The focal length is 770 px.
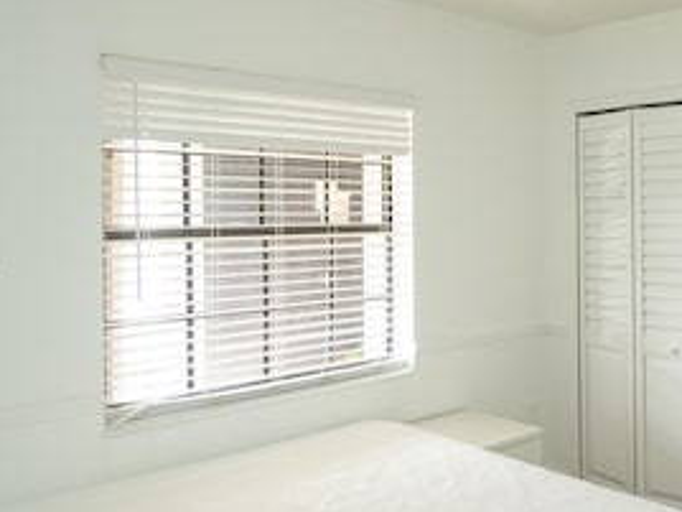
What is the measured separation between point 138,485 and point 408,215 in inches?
59.0

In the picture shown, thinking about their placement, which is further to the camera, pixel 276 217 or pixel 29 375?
pixel 276 217

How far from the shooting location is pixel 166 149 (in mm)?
2755

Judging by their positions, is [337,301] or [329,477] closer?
[329,477]

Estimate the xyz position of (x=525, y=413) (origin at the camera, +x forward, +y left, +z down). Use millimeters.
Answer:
(3784, -940, 800)

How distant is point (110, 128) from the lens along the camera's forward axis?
265 cm

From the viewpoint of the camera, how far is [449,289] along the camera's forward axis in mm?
3455

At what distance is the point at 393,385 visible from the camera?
10.8 feet

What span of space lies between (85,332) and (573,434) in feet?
7.76

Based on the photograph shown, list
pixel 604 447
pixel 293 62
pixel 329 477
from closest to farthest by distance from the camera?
pixel 329 477 → pixel 293 62 → pixel 604 447

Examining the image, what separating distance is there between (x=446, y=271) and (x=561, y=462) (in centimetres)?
126

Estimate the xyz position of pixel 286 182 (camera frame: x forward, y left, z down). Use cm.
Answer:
(303, 19, -28)

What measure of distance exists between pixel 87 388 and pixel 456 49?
207 centimetres

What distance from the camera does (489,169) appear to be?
3608mm

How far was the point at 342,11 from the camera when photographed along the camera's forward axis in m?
3.12

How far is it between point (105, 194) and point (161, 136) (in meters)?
0.26

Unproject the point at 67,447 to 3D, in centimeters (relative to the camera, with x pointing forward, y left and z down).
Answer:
(258, 82, 60)

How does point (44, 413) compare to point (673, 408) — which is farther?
point (673, 408)

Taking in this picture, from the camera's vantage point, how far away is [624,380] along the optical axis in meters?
3.51

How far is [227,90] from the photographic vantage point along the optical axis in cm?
284

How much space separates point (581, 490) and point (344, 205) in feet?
4.97

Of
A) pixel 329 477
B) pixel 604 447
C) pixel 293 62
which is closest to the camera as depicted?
pixel 329 477

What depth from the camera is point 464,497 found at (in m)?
2.26
